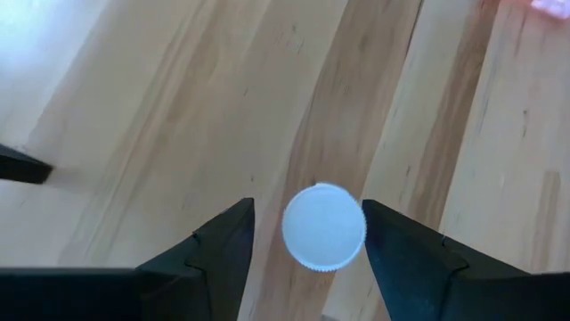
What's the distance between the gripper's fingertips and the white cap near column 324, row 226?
0.021 meters.
